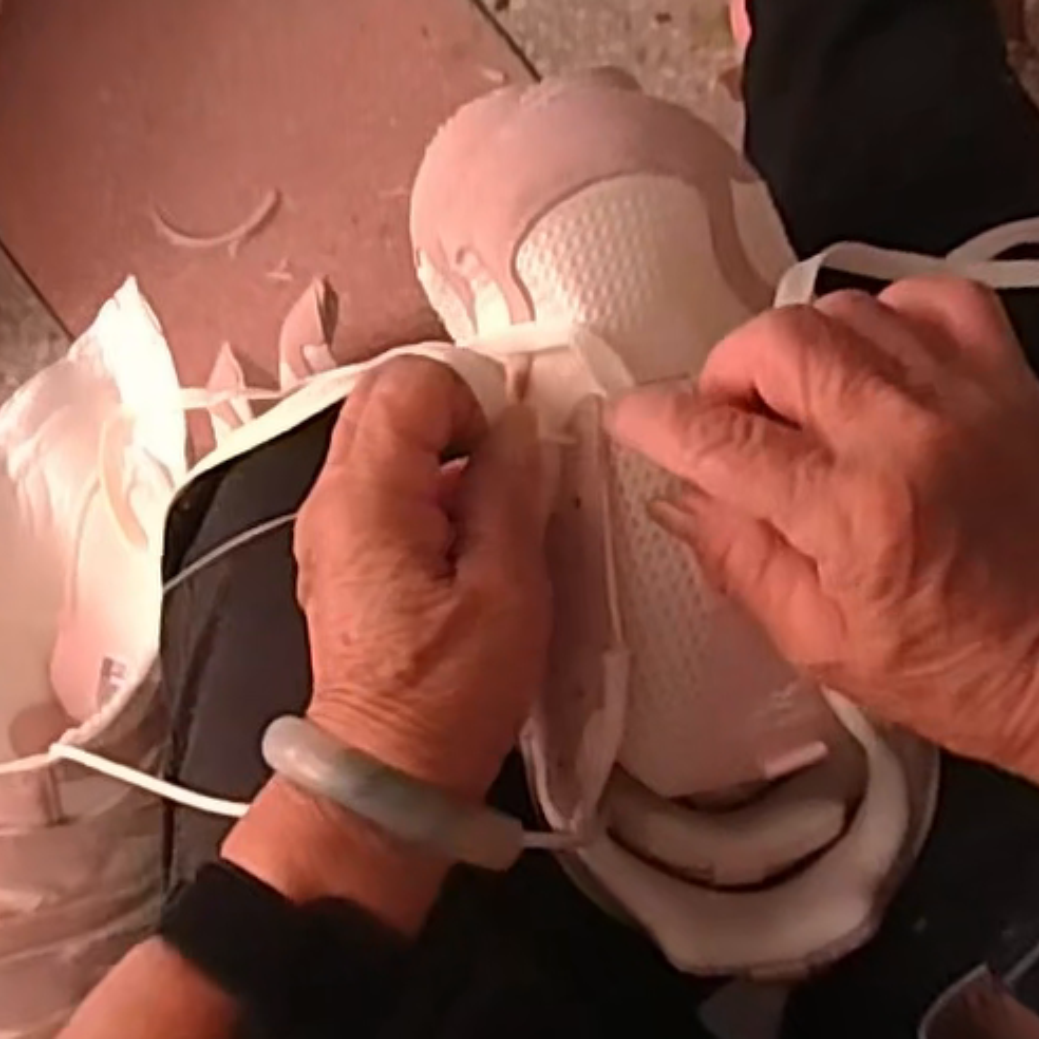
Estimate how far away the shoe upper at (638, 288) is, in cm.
34.9
